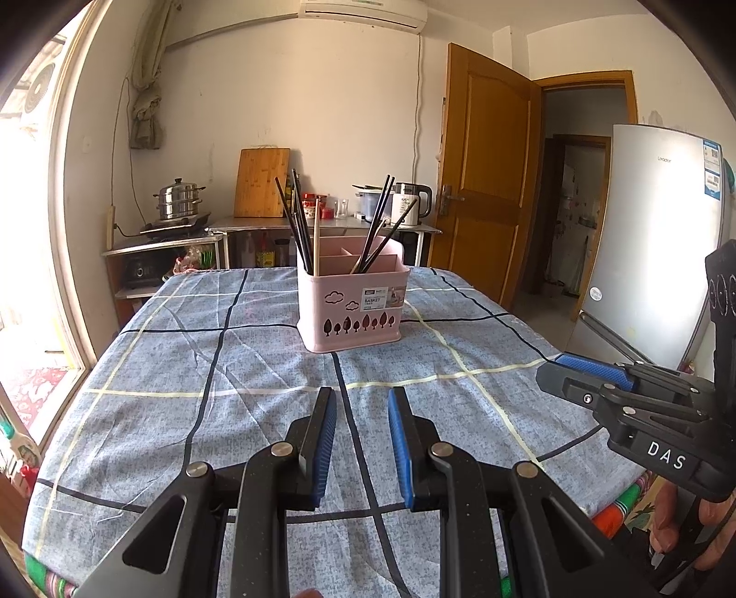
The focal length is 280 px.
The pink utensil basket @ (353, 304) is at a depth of 1.2 ft.
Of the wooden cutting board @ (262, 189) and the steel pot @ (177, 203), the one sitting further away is the wooden cutting board.
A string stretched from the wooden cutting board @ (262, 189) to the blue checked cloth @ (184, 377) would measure 4.9 ft.
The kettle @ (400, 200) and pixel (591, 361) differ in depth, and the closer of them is pixel (591, 361).
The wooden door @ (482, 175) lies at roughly 4.7 ft from the camera.
